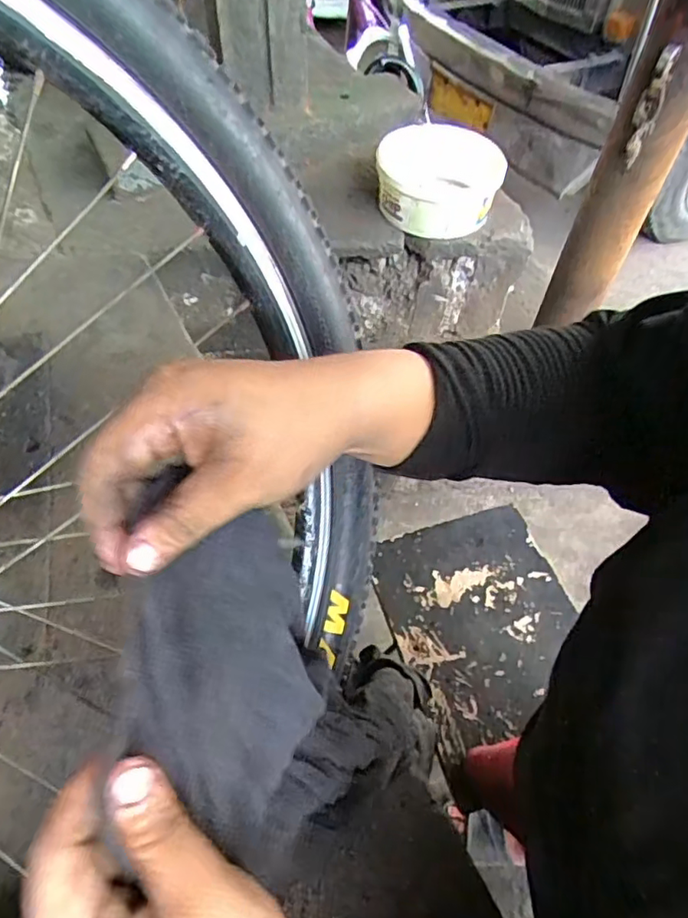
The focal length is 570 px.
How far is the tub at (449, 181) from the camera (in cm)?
90.4
